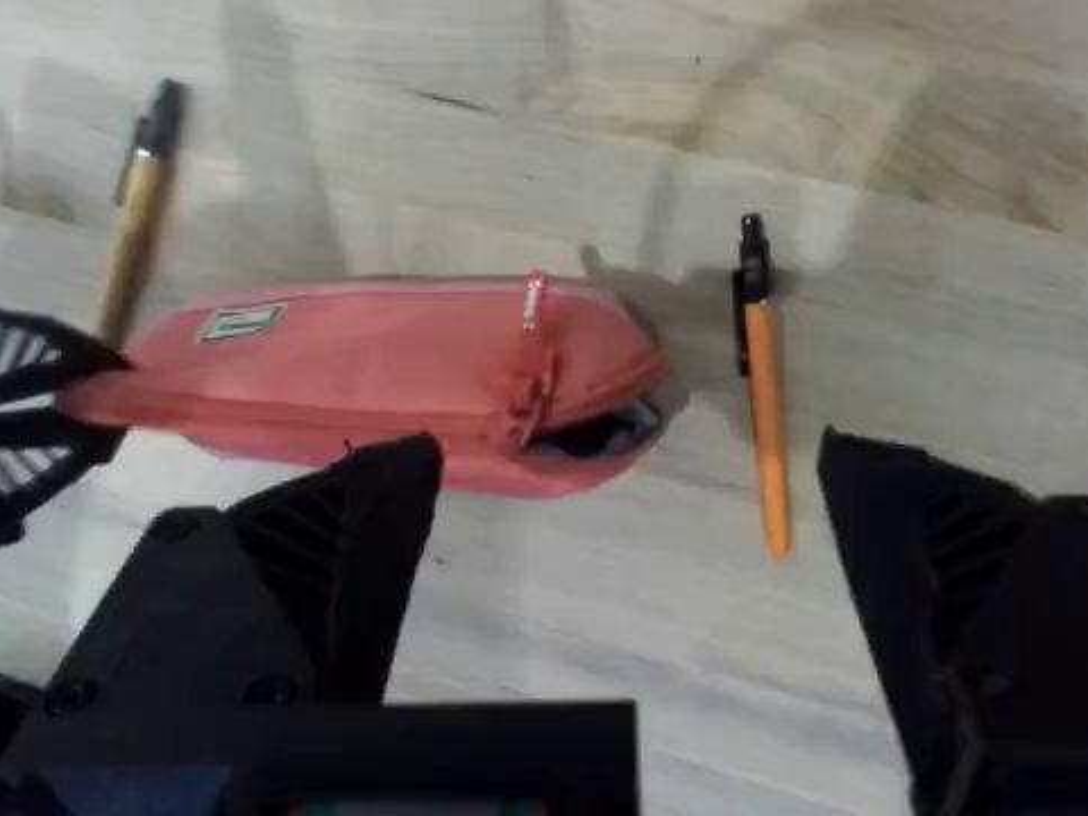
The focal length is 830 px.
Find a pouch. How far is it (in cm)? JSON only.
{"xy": [363, 372], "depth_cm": 29.5}
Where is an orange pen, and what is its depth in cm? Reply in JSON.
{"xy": [762, 388], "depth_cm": 33.1}
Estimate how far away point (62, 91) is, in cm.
36.6
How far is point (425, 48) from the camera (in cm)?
32.7
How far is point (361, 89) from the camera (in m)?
0.337
